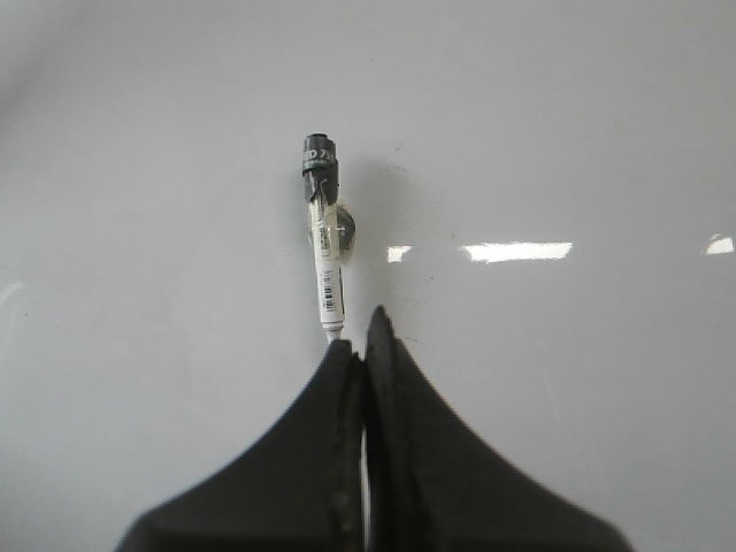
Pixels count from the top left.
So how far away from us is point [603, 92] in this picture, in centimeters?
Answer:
37.4 cm
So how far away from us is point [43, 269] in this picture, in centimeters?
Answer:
34.8 cm
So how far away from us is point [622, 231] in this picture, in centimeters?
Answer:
36.4 cm
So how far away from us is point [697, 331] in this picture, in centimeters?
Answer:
35.9 cm
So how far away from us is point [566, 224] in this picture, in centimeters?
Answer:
36.4 cm
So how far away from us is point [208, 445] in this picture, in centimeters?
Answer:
34.5 cm
